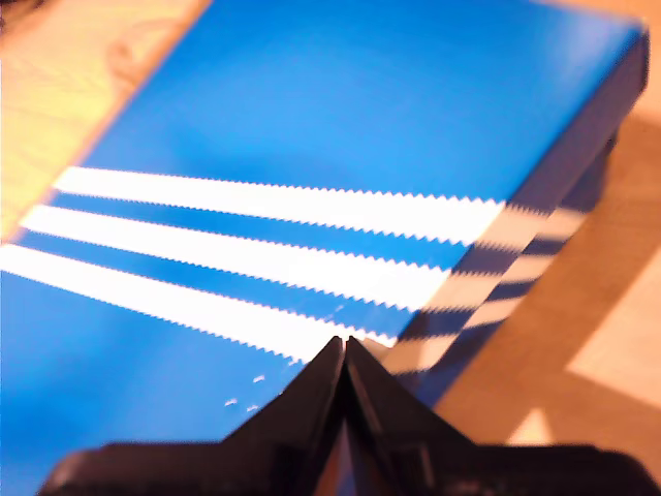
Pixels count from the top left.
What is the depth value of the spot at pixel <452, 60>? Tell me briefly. The range from the camera to the spot at pixel <452, 60> is 0.169m.
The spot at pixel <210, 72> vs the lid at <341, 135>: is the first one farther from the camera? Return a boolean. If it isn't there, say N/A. true
